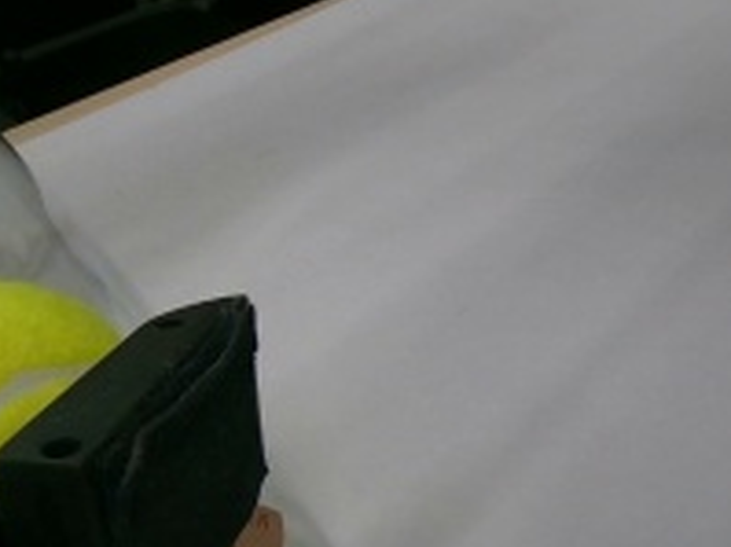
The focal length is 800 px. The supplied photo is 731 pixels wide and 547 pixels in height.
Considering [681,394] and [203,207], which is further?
[203,207]

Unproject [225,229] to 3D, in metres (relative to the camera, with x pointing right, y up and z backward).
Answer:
(-0.051, 0.016, -0.319)

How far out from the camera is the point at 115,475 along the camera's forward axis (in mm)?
74

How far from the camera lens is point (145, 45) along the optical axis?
1.169 meters

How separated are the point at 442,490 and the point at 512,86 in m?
0.252

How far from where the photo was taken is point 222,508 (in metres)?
0.092

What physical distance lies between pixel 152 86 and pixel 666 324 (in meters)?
0.364

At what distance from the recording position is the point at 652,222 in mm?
261

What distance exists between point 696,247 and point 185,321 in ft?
0.624

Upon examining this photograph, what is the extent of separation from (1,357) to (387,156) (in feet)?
0.692

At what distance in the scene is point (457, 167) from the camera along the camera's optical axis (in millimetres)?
324

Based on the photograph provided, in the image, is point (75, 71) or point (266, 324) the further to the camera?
point (75, 71)

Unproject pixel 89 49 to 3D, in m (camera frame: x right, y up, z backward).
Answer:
(-0.349, 0.288, -1.143)

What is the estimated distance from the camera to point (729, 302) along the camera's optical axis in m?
0.217

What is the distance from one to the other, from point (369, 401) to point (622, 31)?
11.86 inches

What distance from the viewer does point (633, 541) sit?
15.8 centimetres

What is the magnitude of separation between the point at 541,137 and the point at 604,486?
193 millimetres

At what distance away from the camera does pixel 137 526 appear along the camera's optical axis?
76 mm

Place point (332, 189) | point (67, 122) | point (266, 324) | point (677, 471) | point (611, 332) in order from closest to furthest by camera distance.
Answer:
point (677, 471), point (611, 332), point (266, 324), point (332, 189), point (67, 122)

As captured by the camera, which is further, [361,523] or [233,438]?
[361,523]

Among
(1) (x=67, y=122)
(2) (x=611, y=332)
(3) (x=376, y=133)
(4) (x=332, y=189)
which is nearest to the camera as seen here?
(2) (x=611, y=332)

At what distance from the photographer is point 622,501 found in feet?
0.549

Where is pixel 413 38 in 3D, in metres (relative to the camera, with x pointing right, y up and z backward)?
(0.030, 0.136, -0.479)
